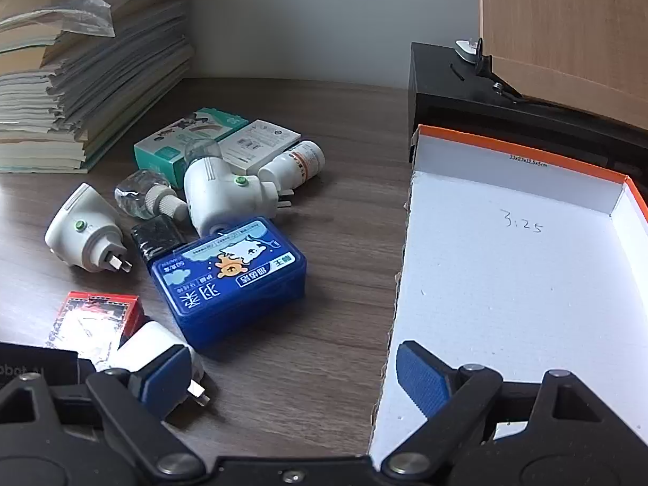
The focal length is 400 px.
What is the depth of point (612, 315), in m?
0.231
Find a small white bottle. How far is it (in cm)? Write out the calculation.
Pixel: (296, 163)
Endpoints: (281, 153), (303, 183)
Span in the image = √((303 - 281)² + (183 - 153)²) = 37 px
Real span ≈ 3.2 cm
Distance = focal length × real span / span in the image = 400 × 3.2 / 37 = 34.6 cm
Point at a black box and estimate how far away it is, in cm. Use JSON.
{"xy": [445, 94], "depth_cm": 32.9}
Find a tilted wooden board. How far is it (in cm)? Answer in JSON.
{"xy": [583, 14], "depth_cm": 28.2}
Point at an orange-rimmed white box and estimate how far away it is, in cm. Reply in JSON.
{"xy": [519, 285], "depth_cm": 26.2}
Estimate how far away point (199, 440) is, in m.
0.200
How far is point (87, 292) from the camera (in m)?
0.254
